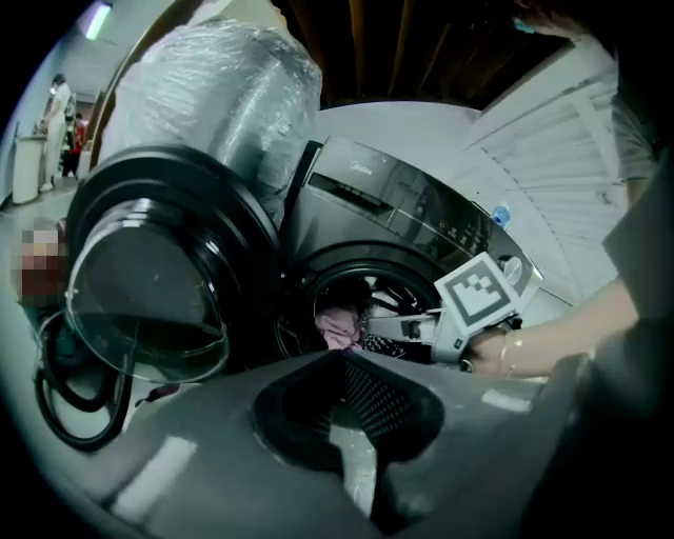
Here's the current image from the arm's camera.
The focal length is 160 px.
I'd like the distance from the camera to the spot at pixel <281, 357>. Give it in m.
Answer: It's about 0.446 m away.
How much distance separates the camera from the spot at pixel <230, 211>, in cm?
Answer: I'd say 20.0 cm.
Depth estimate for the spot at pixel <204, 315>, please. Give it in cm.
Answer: I'd say 17.2 cm.
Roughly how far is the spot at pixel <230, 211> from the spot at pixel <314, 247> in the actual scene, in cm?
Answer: Around 17.5 cm.
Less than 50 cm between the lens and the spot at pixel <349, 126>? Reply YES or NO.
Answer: NO.
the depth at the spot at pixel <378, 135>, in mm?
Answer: 1101 mm, roughly.
